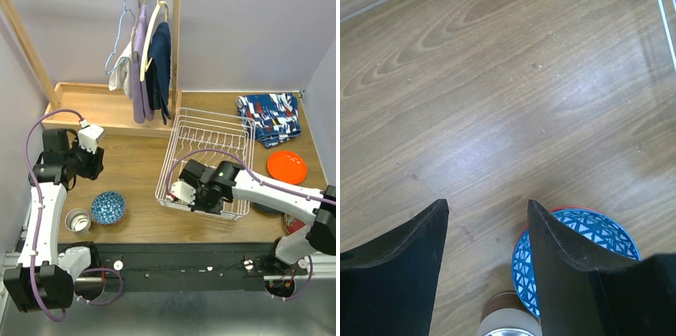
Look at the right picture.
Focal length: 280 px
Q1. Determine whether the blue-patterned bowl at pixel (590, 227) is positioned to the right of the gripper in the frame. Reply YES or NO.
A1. YES

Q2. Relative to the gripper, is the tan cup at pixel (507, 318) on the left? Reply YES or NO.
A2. NO

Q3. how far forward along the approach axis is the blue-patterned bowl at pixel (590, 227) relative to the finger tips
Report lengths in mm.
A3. 39 mm

